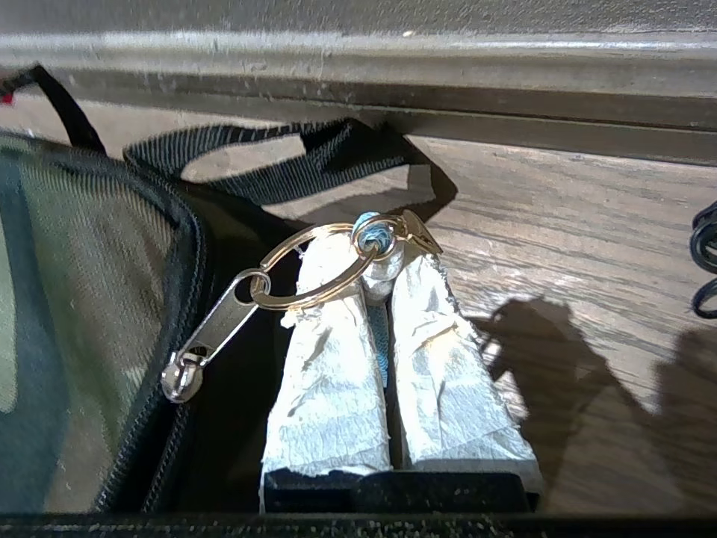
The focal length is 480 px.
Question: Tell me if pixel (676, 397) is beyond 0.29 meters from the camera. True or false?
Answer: false

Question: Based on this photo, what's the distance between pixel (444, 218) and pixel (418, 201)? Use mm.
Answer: 17 millimeters

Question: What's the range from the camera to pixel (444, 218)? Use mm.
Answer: 269 millimeters

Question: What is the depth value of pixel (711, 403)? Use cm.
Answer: 21.4 centimeters

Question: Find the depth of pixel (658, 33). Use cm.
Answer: 14.1 centimeters

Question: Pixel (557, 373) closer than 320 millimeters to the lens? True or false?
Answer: true

